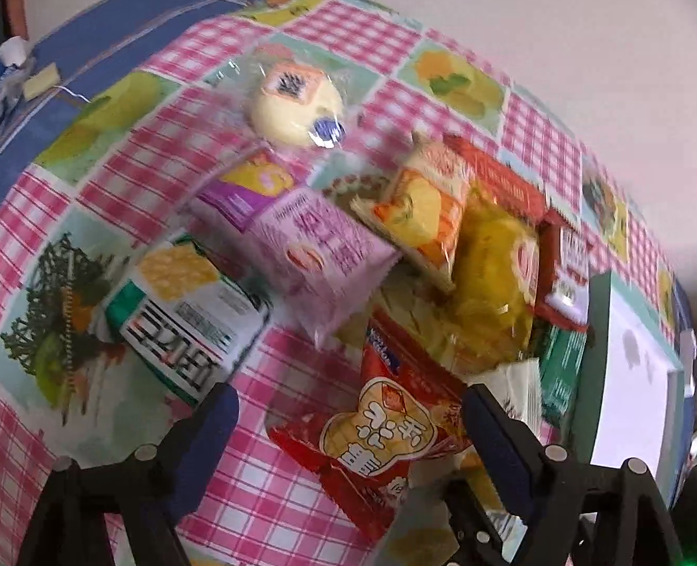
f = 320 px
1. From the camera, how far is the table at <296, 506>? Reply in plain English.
Roughly 5.0 inches from the viewpoint.
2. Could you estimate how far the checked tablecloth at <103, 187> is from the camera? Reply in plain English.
Somewhere near 5.8 inches.
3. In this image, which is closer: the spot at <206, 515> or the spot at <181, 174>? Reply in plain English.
The spot at <206, 515> is closest.
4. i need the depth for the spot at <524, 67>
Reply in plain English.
Looks like 12.1 inches.
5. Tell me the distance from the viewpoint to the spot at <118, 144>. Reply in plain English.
Around 6.2 inches.
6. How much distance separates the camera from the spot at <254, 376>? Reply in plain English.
It's 5.6 inches away.
